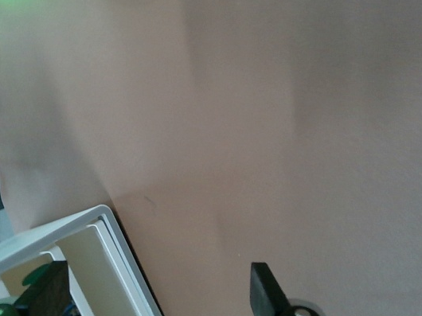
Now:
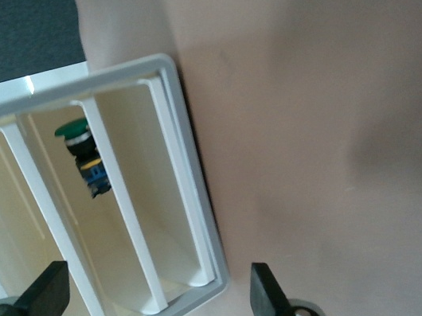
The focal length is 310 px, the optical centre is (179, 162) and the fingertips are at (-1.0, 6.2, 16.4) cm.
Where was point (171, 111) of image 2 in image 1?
[114, 242]
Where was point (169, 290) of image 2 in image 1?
out of view
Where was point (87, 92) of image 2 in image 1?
[53, 242]
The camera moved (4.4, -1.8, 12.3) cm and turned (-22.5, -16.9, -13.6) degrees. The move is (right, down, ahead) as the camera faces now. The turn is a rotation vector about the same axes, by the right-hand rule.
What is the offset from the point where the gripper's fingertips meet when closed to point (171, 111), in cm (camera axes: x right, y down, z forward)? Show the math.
Same point in image 1: (114, 242)
Lens distortion: small
Corrected for the turn = (114, 242) rotated by (22.5, 16.9, 13.6) degrees = (205, 112)
Disparity in x = 205 - 171 = 34 px
Pixels from centre = 205 - 179 = 26 px
Depth = (focal length * move right - pixels from centre * move ahead) / disparity = (310 * 4.4 - 26 * 12.3) / 34 = (1364 - 319.8) / 34 = 1044.2 / 34 = 30.7 cm
Right of the camera = (x - centre x) * depth / focal length = (171 - 179) * 30.7 / 310 = -0.8 cm
Down from the camera = (y - centre y) * depth / focal length = (111 - 162) * 30.7 / 310 = -5.1 cm
Offset = (right, down, depth) - fingertips = (-0.8, -5.1, 30.7) - (-1.0, 6.2, 16.4) = (0.2, -11.3, 14.3) cm
Between the fingers? no
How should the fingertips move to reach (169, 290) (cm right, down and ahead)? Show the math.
Same point in image 1: out of view, so can't triangulate
Estimated depth: about 36.9 cm
Right of the camera = (x - centre x) * depth / focal length = (169 - 179) * 36.9 / 310 = -1.2 cm
Down from the camera = (y - centre y) * depth / focal length = (290 - 162) * 36.9 / 310 = 15.2 cm
Offset = (right, down, depth) - fingertips = (-1.2, 15.2, 36.9) - (-1.0, 6.2, 16.4) = (-0.2, 9.0, 20.5) cm
Between the fingers? no
